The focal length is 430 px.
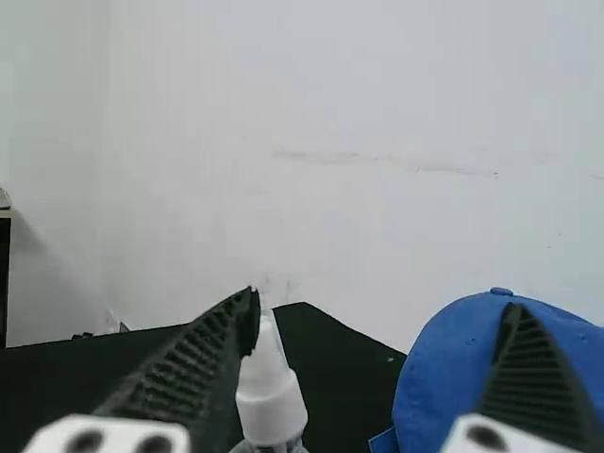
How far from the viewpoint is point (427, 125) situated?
1.742ft

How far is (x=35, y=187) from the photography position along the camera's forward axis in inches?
55.32

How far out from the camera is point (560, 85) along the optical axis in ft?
1.421

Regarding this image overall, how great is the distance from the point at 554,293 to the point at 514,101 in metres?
0.209

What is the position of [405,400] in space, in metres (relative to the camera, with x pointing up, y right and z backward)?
(-0.127, 0.078, -0.308)

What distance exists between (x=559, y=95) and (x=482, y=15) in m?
0.124

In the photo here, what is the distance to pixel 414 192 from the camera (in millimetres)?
549

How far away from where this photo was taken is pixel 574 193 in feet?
1.436

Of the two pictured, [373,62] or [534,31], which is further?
[373,62]

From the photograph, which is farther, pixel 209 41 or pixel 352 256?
pixel 209 41

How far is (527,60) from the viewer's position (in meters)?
0.449

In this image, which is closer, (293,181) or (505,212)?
(505,212)

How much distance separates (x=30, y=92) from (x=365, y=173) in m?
1.247

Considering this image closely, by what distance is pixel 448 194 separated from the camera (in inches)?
20.44

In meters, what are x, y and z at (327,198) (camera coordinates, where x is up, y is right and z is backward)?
(0.037, 0.046, -0.644)

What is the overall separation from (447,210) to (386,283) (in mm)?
133

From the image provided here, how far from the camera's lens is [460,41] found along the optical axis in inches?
19.43
